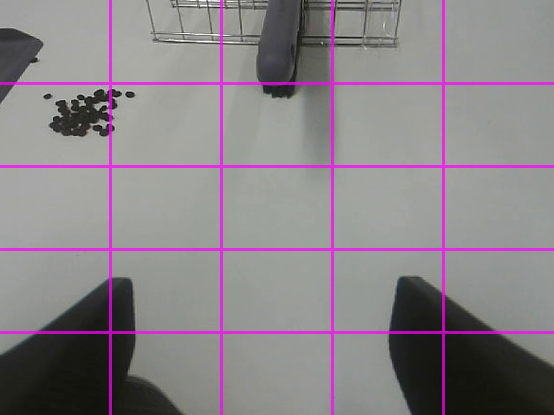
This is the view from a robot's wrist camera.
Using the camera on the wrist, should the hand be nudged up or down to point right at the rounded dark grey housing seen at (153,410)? Down from the camera's view.
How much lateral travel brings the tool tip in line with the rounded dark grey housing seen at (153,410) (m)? Looks like 0.070m left.
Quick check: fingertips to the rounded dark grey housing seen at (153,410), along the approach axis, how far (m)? Close to 0.148m.
